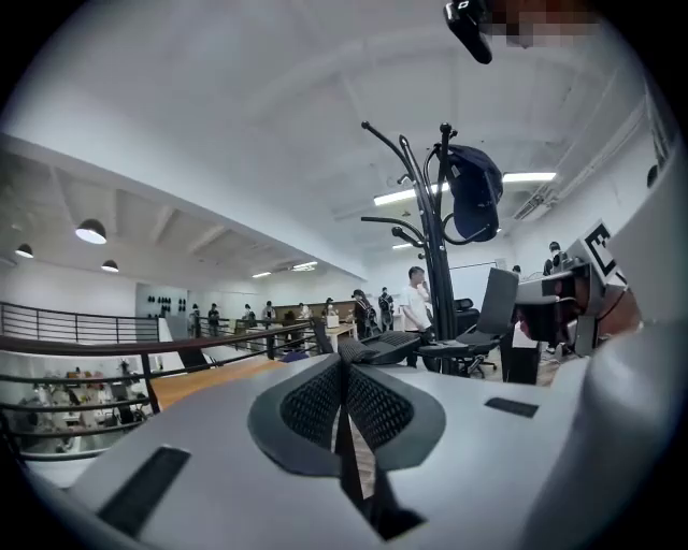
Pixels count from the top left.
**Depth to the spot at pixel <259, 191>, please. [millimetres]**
1888 millimetres

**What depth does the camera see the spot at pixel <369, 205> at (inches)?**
143.2 inches

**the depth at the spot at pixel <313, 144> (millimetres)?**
2113 millimetres

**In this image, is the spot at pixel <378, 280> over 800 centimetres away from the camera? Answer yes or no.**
no

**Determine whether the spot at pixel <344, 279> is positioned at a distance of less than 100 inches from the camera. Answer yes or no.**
no

